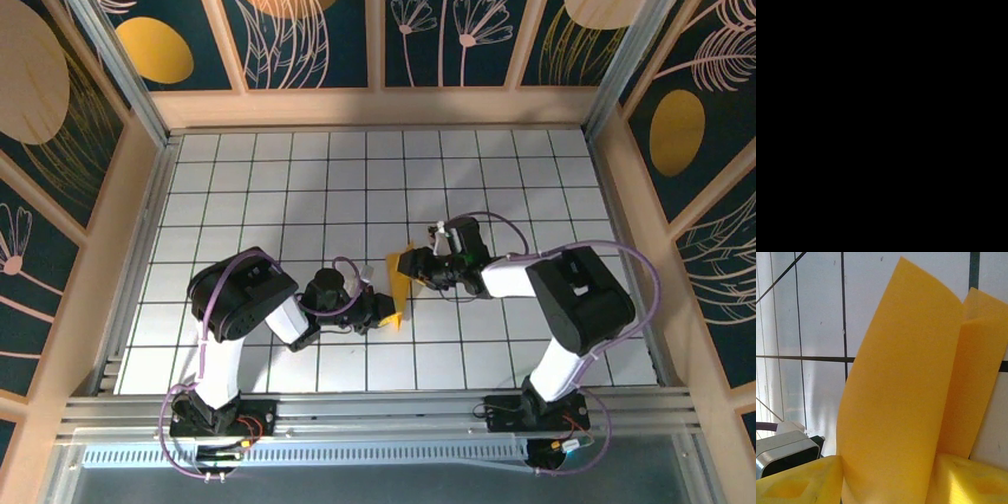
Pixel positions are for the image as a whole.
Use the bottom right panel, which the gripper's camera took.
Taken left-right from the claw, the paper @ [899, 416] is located four millimetres to the right.
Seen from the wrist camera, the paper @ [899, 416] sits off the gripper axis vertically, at twenty-five millimetres up.
